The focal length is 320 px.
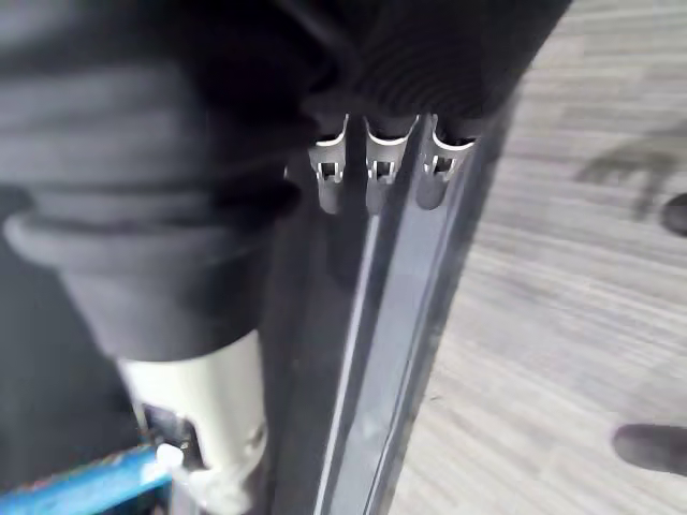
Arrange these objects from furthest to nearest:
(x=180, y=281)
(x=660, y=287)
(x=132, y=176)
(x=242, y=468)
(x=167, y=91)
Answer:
(x=660, y=287) → (x=242, y=468) → (x=180, y=281) → (x=132, y=176) → (x=167, y=91)

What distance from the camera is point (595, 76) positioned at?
1.626 feet

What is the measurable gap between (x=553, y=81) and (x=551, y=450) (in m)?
0.634

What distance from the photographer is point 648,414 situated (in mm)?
485

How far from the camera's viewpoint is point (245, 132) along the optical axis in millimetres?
65

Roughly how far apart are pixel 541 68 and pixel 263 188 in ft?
2.194

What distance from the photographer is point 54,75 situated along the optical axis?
0.063 metres

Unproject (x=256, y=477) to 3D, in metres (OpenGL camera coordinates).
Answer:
(-0.056, -0.148, -0.232)

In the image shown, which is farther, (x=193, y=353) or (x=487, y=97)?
(x=193, y=353)

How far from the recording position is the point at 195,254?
0.096 meters

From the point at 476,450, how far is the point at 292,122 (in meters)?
0.789

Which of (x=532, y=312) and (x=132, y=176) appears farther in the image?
(x=532, y=312)

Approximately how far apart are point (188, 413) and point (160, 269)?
99 millimetres

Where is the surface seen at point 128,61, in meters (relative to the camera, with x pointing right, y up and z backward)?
(-0.034, 0.034, -0.054)

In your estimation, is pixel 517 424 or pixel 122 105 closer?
pixel 122 105

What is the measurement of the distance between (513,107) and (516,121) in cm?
2.6

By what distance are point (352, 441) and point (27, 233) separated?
30.77 inches

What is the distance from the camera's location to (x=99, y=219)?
92 millimetres

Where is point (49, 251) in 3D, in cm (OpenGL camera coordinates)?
(-8.4, 0.5, -9.7)

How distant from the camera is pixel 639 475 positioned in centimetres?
49.6

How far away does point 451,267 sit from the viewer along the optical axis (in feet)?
2.236

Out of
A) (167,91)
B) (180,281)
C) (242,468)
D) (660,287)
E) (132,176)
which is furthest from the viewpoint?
(660,287)

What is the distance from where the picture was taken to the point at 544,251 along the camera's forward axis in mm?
564
